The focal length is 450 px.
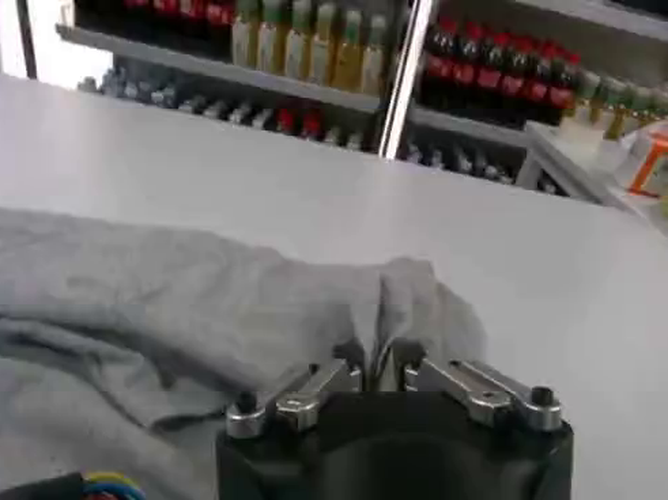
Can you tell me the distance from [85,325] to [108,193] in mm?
175

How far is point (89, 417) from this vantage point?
0.654ft

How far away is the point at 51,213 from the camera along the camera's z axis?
0.318 meters

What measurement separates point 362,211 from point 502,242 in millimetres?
144

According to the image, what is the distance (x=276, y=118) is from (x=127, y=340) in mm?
1297

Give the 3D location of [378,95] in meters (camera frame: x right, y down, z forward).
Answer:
(0.129, -0.436, 1.274)

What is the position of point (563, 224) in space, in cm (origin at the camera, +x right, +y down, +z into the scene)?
(27.5, -3.0, 51.7)

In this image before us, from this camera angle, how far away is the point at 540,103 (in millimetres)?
1249

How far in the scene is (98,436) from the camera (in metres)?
0.194

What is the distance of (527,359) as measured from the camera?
0.288 m

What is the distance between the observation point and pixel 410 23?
105.8cm

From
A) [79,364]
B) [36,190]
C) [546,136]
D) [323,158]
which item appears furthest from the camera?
[546,136]

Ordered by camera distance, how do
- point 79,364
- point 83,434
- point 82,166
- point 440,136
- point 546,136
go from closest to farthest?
1. point 83,434
2. point 79,364
3. point 82,166
4. point 546,136
5. point 440,136

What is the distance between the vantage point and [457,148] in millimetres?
1439

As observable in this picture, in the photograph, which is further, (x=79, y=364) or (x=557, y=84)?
(x=557, y=84)

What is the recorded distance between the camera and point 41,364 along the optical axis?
0.221m

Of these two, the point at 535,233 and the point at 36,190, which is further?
the point at 535,233

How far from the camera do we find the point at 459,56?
1.217 meters

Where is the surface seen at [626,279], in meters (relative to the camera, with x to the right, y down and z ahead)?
(0.288, 0.029, 0.420)

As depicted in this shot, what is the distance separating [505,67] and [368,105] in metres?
0.394

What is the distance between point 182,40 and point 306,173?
1.006 meters

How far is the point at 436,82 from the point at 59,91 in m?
0.960

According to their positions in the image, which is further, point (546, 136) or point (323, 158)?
point (546, 136)
